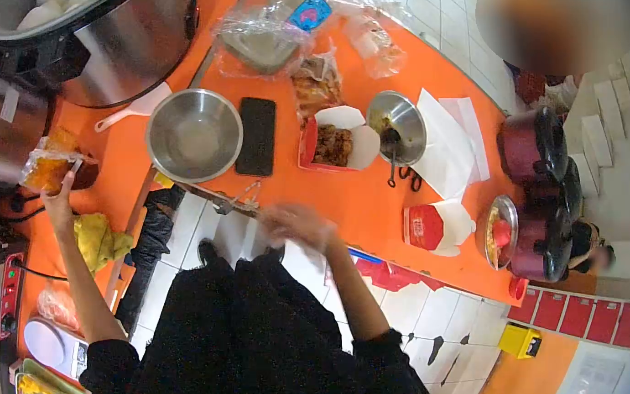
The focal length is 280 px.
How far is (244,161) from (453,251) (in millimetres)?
499

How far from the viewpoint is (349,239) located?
61.8 centimetres

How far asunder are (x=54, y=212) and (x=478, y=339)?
291.6 cm

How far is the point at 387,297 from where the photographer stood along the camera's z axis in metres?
1.573

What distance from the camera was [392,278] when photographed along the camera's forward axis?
3.995ft

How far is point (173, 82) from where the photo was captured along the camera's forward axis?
1.679 ft

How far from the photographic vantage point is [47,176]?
31.9 cm

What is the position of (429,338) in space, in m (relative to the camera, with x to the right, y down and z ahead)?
(0.893, 1.018, 1.753)

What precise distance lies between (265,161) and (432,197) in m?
0.458

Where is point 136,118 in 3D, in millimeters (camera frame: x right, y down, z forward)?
(-347, -158, 457)

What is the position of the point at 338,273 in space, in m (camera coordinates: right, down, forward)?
(0.041, 0.121, 0.439)

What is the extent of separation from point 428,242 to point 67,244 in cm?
70.1

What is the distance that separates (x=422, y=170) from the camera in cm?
71.2

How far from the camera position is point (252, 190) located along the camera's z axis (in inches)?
21.62

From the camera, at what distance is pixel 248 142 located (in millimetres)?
548

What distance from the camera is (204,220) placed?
1285 mm

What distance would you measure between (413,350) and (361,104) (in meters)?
1.805

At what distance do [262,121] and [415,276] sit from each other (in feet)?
3.396
